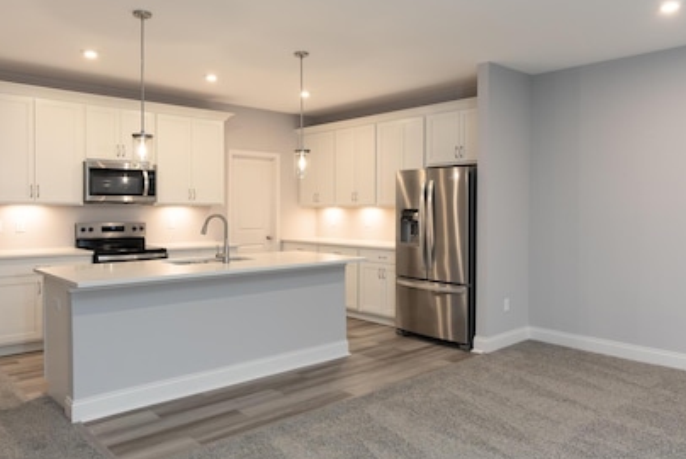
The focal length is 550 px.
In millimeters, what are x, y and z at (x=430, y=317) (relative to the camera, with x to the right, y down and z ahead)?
(879, 884, 5655)

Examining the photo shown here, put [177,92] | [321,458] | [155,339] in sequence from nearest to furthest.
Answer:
[321,458] < [155,339] < [177,92]

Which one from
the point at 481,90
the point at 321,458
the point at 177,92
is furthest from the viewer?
the point at 177,92

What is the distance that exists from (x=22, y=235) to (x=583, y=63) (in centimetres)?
572

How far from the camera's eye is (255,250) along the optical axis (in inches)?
287

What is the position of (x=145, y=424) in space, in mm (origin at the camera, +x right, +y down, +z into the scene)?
(-1245, 1219, 3453)

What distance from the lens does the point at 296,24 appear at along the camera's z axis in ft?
13.3

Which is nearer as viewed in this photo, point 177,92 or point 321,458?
point 321,458

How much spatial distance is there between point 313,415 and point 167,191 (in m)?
3.49

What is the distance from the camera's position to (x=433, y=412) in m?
3.72

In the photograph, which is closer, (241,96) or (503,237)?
(503,237)

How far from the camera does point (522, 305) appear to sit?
5.70 meters

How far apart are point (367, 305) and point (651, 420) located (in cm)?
340

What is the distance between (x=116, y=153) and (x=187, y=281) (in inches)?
99.1

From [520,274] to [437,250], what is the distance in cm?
89

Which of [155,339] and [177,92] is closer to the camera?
[155,339]

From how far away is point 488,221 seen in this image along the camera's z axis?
524cm

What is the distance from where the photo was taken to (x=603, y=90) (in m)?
5.16

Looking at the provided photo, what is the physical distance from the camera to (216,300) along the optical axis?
4.13m

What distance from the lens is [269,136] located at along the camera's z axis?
293 inches

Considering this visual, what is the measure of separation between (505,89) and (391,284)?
2.41 m

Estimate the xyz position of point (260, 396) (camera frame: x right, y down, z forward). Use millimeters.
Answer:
(-593, 1194, 3956)

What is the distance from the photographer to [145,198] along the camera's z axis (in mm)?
5880
